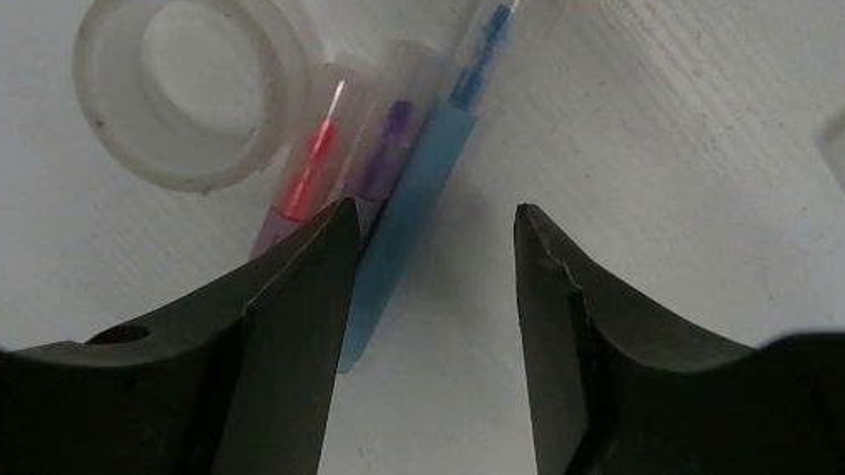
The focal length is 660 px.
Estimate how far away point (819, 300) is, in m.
0.172
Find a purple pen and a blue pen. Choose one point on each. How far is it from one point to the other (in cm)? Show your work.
Purple pen: pixel (412, 77), depth ≈ 16.2 cm
Blue pen: pixel (452, 119), depth ≈ 15.9 cm
Offset in the image plane ≈ 1.4 cm
Depth offset = 16.2 - 15.9 = 0.3 cm
Straight-line distance = √(offset in the image plane² + depth offset²) = √(1.4² + 0.3²) = 1.4 cm
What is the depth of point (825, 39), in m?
0.155
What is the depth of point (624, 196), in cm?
16.8
